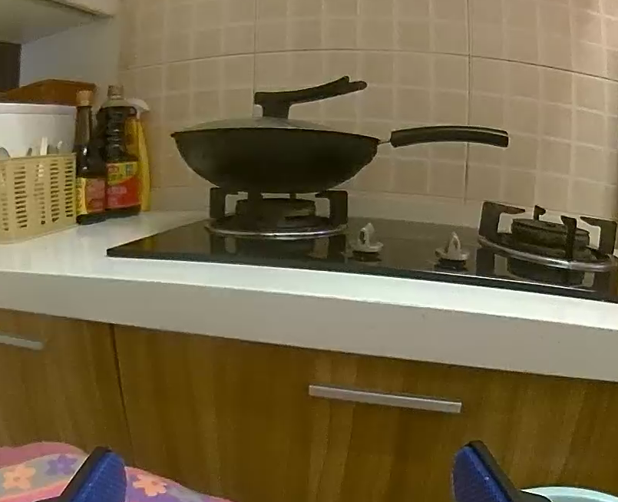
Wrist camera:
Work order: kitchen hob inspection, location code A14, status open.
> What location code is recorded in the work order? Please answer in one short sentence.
The recorded location code is A14.
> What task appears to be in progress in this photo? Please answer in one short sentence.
The task is not clear, as the gripper is not holding anything in view, though the setting suggests a kitchen chore.
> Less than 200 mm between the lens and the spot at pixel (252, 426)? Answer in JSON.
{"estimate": false}
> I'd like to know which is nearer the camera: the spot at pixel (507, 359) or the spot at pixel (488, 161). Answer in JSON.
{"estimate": "spot at pixel (507, 359)"}
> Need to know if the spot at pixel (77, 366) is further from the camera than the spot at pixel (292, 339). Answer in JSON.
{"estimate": true}
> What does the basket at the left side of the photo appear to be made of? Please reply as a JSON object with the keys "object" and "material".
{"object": "basket", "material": "plastic"}
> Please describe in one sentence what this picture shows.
The picture shows a kitchen with a lidded dark wok on a black two-burner hob, bottles and a woven-look basket on a white counter, and wood-look cabinets below.
